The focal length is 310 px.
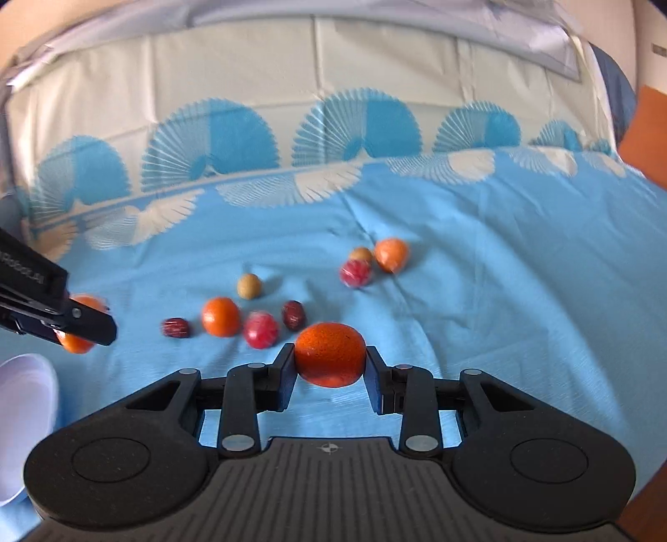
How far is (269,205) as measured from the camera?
457 millimetres

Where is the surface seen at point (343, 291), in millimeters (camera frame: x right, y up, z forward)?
(12, -12, 306)

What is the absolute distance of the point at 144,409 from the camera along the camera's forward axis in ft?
0.231

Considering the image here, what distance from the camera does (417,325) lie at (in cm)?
26.1

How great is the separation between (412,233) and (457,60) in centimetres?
46.1

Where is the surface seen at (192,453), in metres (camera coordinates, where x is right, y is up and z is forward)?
(-0.028, -0.035, 0.051)

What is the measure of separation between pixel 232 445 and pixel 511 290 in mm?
302

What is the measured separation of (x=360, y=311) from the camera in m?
0.282

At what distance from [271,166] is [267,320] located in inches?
14.76

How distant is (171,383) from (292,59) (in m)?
0.564

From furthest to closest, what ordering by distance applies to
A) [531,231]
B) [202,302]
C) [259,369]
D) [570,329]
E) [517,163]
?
[517,163], [531,231], [202,302], [570,329], [259,369]

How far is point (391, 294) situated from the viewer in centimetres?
29.6

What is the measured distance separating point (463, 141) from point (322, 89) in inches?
12.56

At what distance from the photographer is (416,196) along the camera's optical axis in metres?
0.447

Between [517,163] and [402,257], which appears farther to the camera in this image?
[517,163]

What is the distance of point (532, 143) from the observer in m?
0.601

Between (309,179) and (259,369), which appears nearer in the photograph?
(259,369)

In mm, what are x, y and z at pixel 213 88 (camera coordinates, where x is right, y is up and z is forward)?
(-207, 335, 446)

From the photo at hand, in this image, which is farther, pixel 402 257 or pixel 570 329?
pixel 402 257

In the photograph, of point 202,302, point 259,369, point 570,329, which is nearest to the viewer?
point 259,369

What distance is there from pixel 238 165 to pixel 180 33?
292 millimetres

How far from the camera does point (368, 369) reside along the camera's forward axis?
0.117 meters

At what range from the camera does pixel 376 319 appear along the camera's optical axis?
0.893 feet
